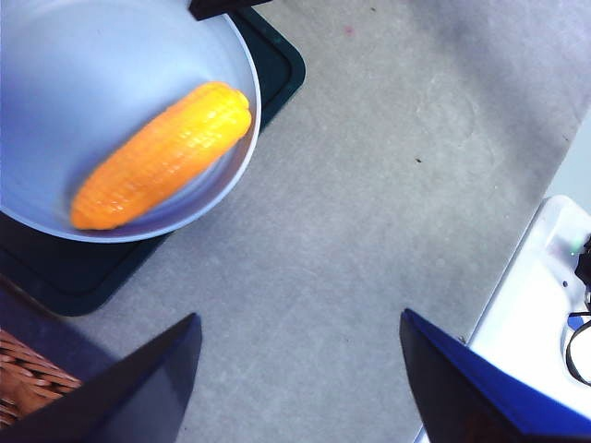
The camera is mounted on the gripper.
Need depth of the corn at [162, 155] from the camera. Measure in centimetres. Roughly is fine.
26cm
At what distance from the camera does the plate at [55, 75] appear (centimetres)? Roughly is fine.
28cm
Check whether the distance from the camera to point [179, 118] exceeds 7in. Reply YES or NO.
YES
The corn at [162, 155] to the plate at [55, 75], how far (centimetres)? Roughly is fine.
10cm
